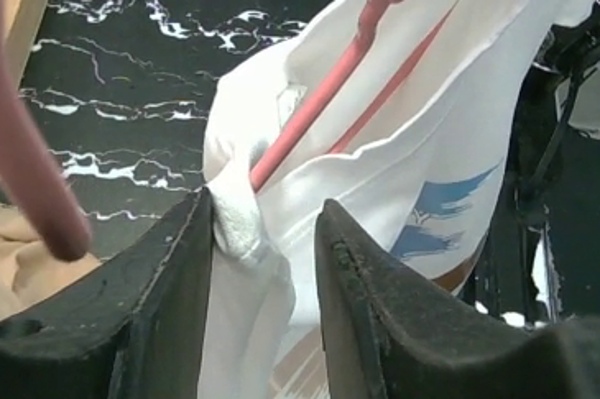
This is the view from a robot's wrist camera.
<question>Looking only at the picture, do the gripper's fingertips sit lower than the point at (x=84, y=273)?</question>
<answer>no</answer>
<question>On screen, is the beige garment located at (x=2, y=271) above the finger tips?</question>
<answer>no</answer>
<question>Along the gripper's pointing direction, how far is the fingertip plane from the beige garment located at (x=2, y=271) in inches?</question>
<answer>4.8 inches</answer>
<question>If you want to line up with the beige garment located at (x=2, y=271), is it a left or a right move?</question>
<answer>left</answer>
